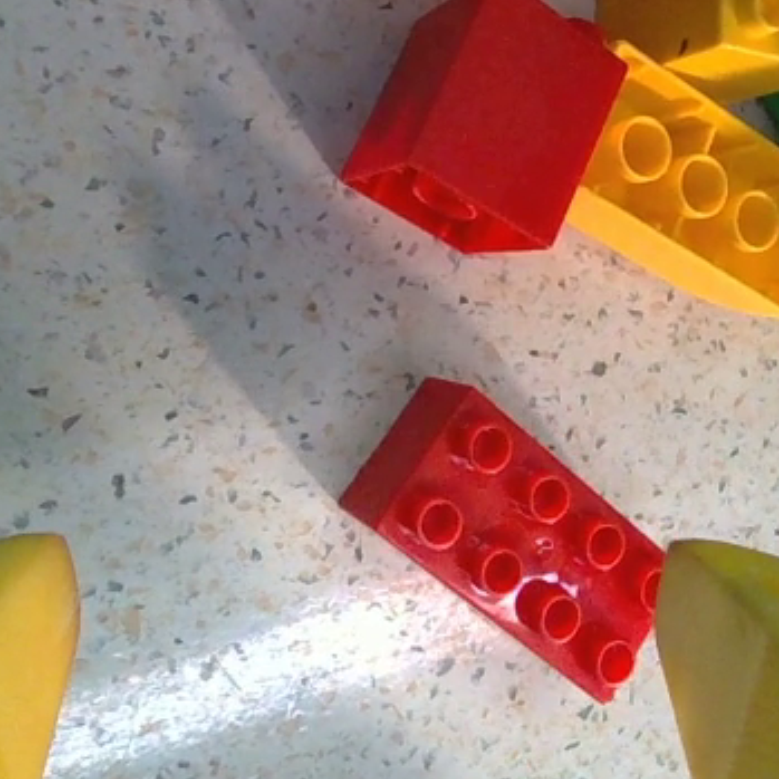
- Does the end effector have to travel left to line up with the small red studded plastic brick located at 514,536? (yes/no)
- No.
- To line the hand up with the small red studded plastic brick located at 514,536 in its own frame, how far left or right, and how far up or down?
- Right by 0.028 m / down by 0.045 m.
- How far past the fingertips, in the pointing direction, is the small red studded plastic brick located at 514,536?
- Roughly 0.054 m.
